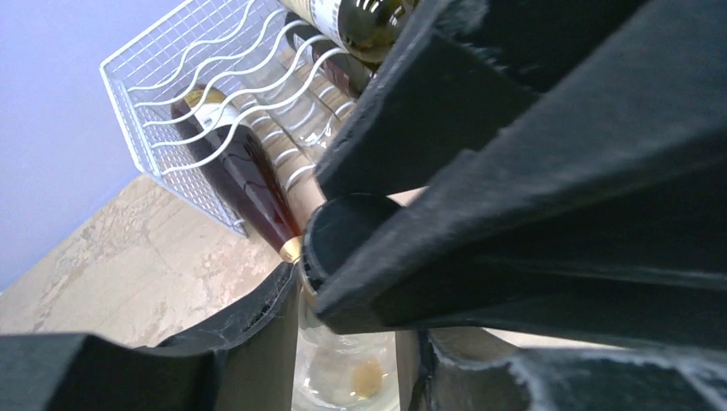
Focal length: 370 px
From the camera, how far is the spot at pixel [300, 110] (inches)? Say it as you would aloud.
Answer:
sixteen inches
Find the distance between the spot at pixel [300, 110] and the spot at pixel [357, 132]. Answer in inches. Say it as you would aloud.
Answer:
fourteen inches
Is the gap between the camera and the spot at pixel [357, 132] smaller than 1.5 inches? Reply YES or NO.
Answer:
NO
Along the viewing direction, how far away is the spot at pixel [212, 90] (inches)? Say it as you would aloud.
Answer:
seventeen inches
